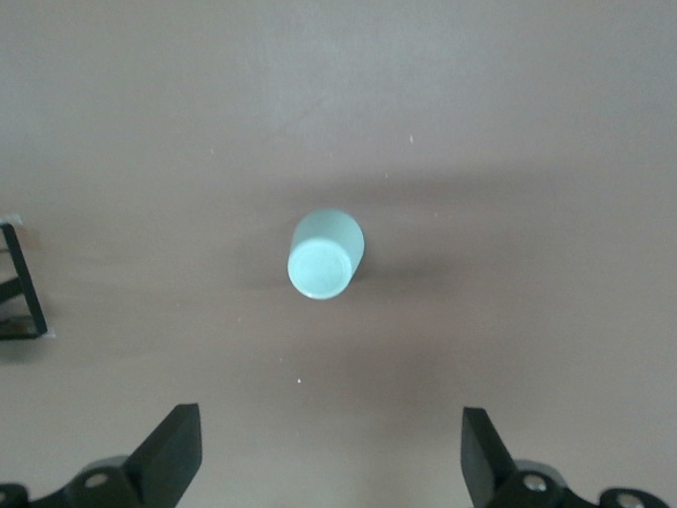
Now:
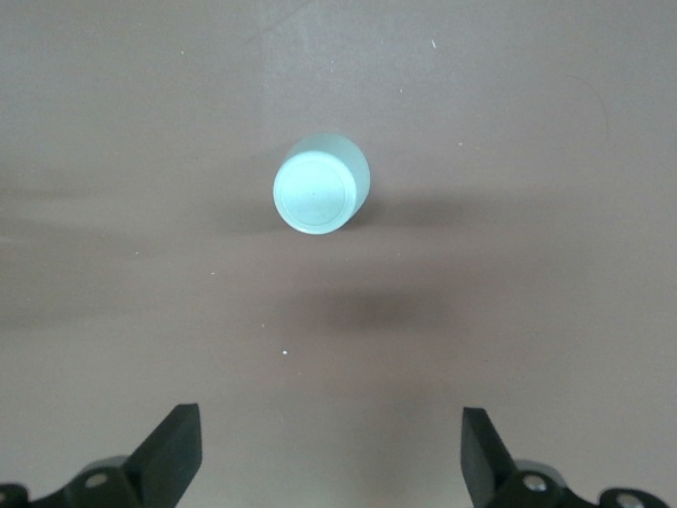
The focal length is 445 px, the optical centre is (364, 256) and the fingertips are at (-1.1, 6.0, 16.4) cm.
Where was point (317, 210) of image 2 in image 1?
[321, 281]
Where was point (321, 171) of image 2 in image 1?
[323, 253]
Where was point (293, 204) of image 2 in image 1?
[302, 277]
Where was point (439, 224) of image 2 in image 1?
[422, 277]
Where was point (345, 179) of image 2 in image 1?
[342, 258]
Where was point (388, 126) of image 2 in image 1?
[377, 202]
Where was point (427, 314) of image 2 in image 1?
[418, 352]
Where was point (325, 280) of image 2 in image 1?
[331, 324]
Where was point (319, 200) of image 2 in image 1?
[322, 274]
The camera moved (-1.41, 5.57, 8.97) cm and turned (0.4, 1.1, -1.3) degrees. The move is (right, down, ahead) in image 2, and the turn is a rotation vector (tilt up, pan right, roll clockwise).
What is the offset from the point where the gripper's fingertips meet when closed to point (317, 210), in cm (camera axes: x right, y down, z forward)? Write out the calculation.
Match in image 1: (321, 281)
Lens distortion: small
With the camera's turn undone = (321, 281) rotated by (-0.4, -1.1, 1.3) degrees = (312, 283)
Disparity in y = 283 − 210 = 73 px
Pixels from centre = 283 − 256 = 27 px
Depth = (focal length × move down − pixels from centre × move ahead) ÷ disparity = (445 × 5.57 − 27 × 8.97) ÷ 73 = (2478.65 − 242.19) ÷ 73 = 2236.46 ÷ 73 = 30.6 cm
Right of the camera = (x − centre x) × depth ÷ focal length = (317 − 364) × 30.6 ÷ 445 = -3.2 cm
Down from the camera = (y − centre y) × depth ÷ focal length = (210 − 256) × 30.6 ÷ 445 = -3.2 cm
From the fingertips = (right, down, depth) − fingertips = (-3.2, -3.2, 30.6) − (-1.1, 6.0, 16.4) = (-2.1, -9.2, 14.2) cm
Between the fingers? no
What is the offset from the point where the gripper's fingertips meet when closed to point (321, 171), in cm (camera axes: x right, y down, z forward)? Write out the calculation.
Match in image 1: (323, 253)
Lens distortion: small
With the camera's turn undone = (323, 253) rotated by (-0.4, -1.1, 1.3) degrees = (314, 255)
Disparity in y = 255 − 171 = 84 px
Pixels from centre = 255 − 256 = -1 px
Depth = (focal length × move down − pixels from centre × move ahead) ÷ disparity = (445 × 5.57 − (-1) × 8.97) ÷ 84 = (2478.65 − (-8.97)) ÷ 84 = 2487.62 ÷ 84 = 29.6 cm
Right of the camera = (x − centre x) × depth ÷ focal length = (321 − 364) × 29.6 ÷ 445 = -2.9 cm
Down from the camera = (y − centre y) × depth ÷ focal length = (171 − 256) × 29.6 ÷ 445 = -5.7 cm
From the fingertips = (right, down, depth) − fingertips = (-2.9, -5.7, 29.6) − (-1.1, 6.0, 16.4) = (-1.8, -11.7, 13.2) cm
Between the fingers? no
